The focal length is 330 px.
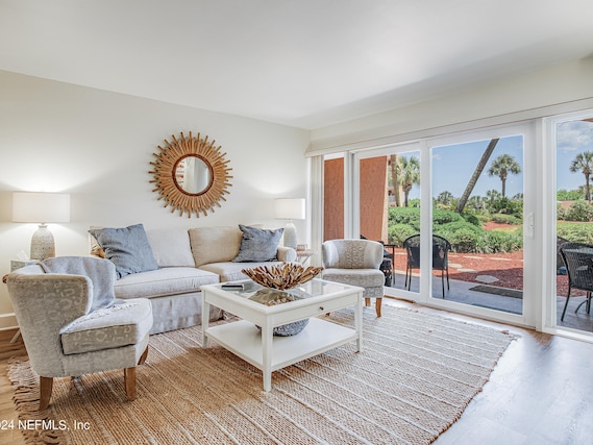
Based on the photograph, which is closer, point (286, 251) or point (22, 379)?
point (22, 379)

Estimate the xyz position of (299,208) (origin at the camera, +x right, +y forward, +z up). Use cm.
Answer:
(5, 452, 18)

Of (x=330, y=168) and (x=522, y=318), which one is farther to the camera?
(x=330, y=168)

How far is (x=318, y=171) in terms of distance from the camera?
16.8 feet

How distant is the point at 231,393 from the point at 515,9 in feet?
9.53

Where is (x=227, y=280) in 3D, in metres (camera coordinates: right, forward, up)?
(-0.68, 3.35, -0.58)

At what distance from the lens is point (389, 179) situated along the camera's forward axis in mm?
4352

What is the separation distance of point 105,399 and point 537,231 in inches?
142

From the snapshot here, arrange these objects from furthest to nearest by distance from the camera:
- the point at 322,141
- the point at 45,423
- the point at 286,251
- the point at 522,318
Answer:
the point at 322,141, the point at 286,251, the point at 522,318, the point at 45,423

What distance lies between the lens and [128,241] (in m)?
3.24

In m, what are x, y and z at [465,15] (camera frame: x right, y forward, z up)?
(1.08, 2.07, 1.32)

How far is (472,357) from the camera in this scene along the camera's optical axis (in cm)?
241

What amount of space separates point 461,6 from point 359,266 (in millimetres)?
2517

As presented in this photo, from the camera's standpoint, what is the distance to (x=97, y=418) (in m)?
1.77

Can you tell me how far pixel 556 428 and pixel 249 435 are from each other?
152 cm

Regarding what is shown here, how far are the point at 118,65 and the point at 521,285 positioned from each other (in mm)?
4269

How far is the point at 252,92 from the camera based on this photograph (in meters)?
3.61

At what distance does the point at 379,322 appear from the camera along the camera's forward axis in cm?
321

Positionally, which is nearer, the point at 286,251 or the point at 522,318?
the point at 522,318

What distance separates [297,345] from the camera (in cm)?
229

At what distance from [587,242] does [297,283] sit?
8.50 feet

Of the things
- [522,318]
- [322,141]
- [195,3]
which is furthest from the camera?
[322,141]

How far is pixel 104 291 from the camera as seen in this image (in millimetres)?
2333
